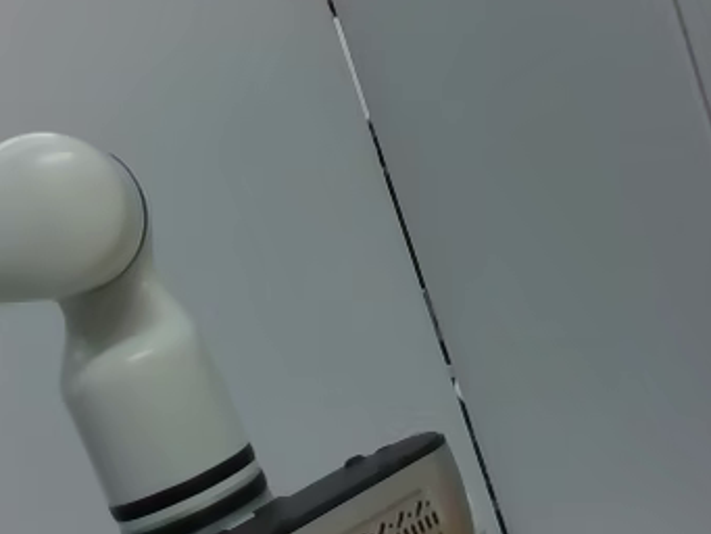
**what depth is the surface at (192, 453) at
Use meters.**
0.464 meters.

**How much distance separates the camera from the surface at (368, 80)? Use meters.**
1.031 meters.

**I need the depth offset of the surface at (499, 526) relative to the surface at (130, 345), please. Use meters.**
0.609 meters.

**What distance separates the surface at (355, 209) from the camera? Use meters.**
1.042 meters.

